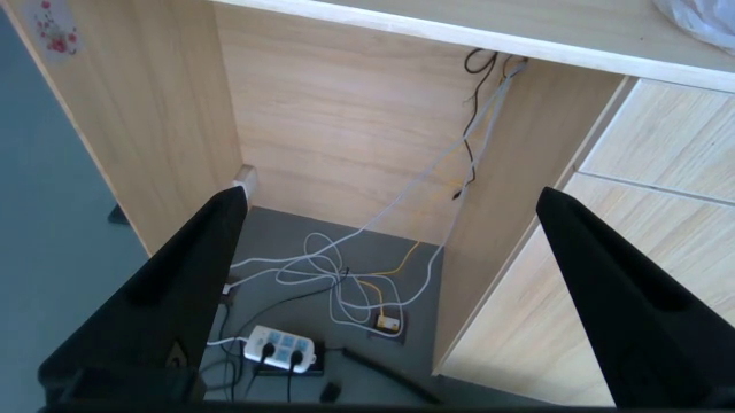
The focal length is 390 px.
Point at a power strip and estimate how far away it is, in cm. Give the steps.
Location: (281, 343)
Edge pixels: (276, 366), (285, 333)
Size in the image = √((285 − 276)² + (366 − 333)²) = 34 px
Real size ≈ 8.7 cm
Distance from the camera = focal length × real size / size in the image = 390 × 8.7 / 34 = 99.8 cm
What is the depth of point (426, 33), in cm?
38.7
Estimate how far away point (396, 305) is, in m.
1.223
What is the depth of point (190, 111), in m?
0.905
